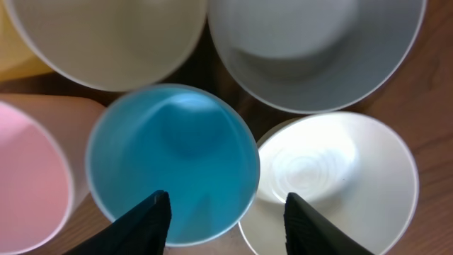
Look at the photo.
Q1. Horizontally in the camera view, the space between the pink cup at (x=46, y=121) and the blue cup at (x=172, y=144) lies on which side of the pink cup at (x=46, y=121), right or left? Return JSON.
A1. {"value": "right"}

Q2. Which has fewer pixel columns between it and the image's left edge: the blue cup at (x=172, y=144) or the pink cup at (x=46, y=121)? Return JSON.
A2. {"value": "the pink cup"}

